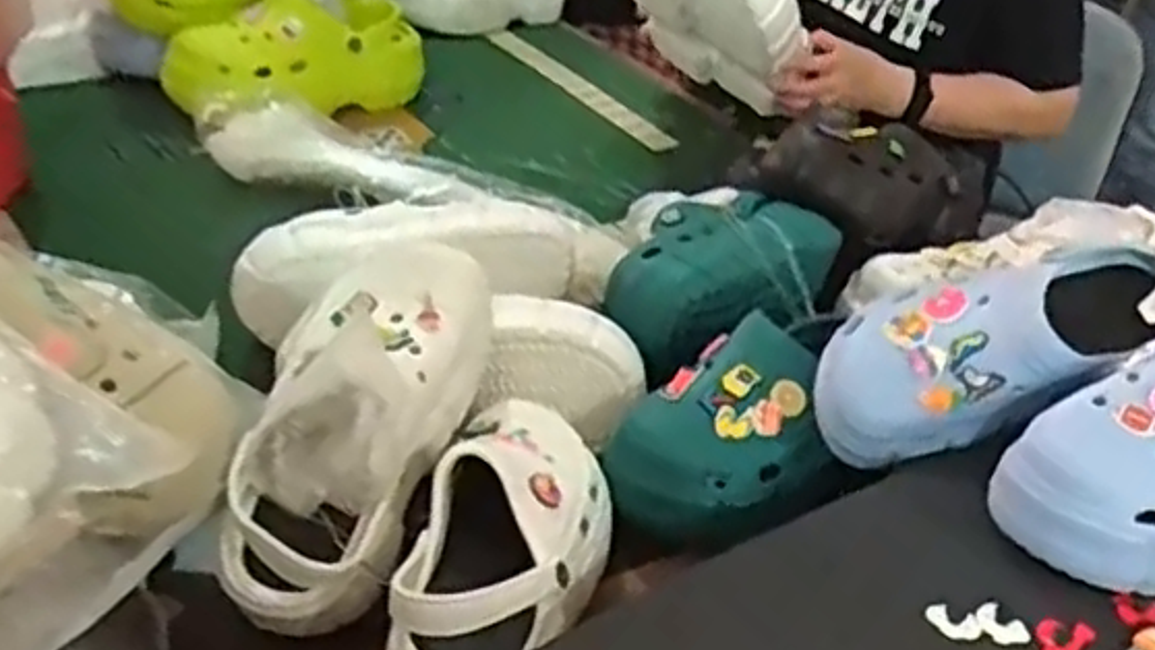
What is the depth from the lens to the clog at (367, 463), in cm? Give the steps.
Opposite edges: (442, 244), (259, 628)
Real size across the view ≈ 25.2 cm
Apparent size = √((442 − 259)² + (628 − 244)²) = 425 px
Focal length ≈ 1160 px
Distance = focal length × real size ÷ apparent size = 1160 × 25.2 ÷ 425 = 68.8 cm
